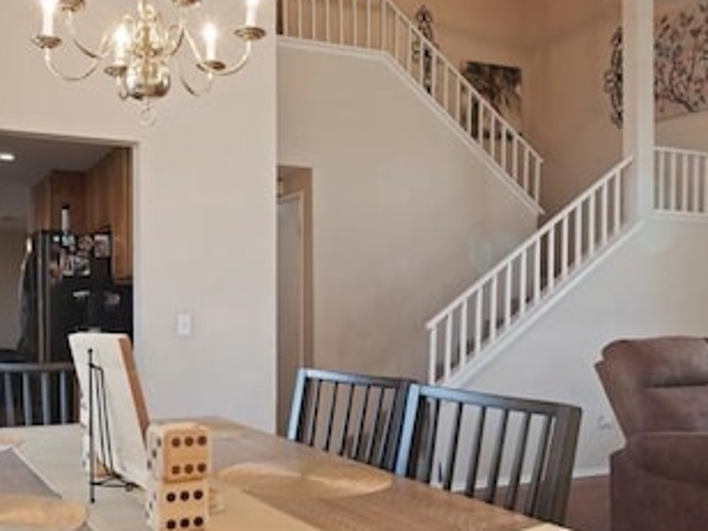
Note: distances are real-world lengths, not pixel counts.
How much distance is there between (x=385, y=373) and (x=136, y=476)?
4.80m

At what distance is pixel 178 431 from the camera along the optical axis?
1.26m

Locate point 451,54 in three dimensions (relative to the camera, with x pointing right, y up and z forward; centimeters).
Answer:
(92, 207, 796)

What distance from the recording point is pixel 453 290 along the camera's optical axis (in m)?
6.58

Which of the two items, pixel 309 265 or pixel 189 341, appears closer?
pixel 189 341

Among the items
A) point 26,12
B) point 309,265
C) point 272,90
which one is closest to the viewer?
point 26,12

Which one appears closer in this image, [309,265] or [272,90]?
[272,90]

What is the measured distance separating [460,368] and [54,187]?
3590 millimetres

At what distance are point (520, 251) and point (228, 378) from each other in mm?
2661

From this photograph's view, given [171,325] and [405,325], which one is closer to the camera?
[171,325]

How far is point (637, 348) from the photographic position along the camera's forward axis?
13.2 ft

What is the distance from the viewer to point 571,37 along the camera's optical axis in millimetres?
8054

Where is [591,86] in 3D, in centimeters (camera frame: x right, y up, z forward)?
(221, 168, 783)

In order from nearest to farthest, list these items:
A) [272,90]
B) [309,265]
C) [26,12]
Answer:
[26,12] → [272,90] → [309,265]

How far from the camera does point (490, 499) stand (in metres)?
1.68

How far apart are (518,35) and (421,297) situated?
3512 mm

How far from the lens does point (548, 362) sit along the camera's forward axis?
5.70 meters

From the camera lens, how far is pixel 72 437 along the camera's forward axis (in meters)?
2.16

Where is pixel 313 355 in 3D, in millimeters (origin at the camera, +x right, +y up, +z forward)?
(-323, -695, 5906)

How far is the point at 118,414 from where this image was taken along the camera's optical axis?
4.76 feet

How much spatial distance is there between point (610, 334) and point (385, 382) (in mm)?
4210

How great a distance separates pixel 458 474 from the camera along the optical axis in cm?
539

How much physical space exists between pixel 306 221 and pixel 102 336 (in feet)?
15.0
